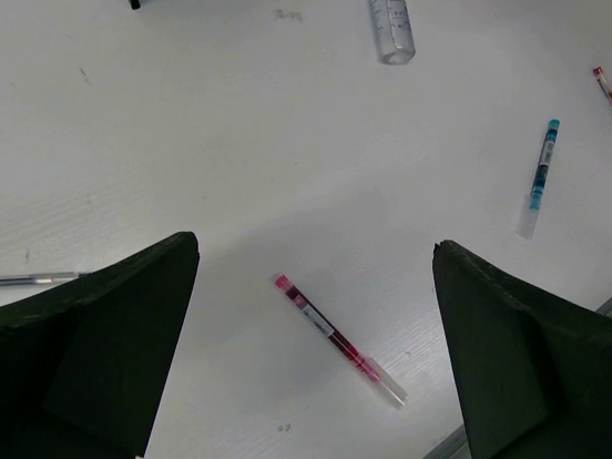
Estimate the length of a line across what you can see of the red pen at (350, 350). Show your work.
Actual size: about 14.6 cm
Opposite edges: (276, 276), (403, 403)
Apparent size = sqrt((403 - 276)^2 + (403 - 276)^2) = 180 px
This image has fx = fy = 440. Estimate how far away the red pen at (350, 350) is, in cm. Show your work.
Depth = focal length * actual size / apparent size = 440 * 14.6 / 180 = 35.7 cm
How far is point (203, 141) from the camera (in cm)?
33.8
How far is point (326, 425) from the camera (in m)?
0.325
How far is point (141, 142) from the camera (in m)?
0.322
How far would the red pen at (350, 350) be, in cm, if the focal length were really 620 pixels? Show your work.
Depth = focal length * actual size / apparent size = 620 * 14.6 / 180 = 50.3 cm
